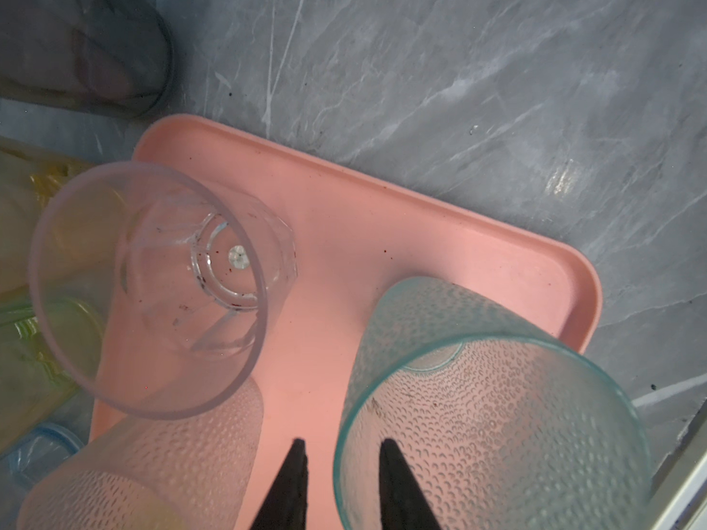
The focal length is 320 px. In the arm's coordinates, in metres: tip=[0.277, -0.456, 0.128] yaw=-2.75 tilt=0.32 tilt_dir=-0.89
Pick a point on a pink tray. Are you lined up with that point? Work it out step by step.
Pink tray: pixel (394, 231)
Where the gripper would land: (346, 457)
Offset right in the picture ≈ 0.019 m
Offset up in the picture ≈ 0.058 m
Picture right, in the arm's axes = (cos(yaw), sin(yaw)) = (cos(-2.75), sin(-2.75)) = (-0.924, -0.382)
Picture up, in the arm's axes = (-sin(yaw), cos(yaw)) = (0.382, -0.924)
Move = offset right × picture right + offset up × picture up = 0.019 × (-0.924, -0.382) + 0.058 × (0.382, -0.924) = (0.005, -0.061) m
Target = tip + move = (0.277, -0.456) + (0.005, -0.061) = (0.282, -0.517) m
Length of the move = √(0.005² + (-0.061)²) = 0.061 m
Lined up (within 0.02 m)? 0.061 ≥ 0.02, so no
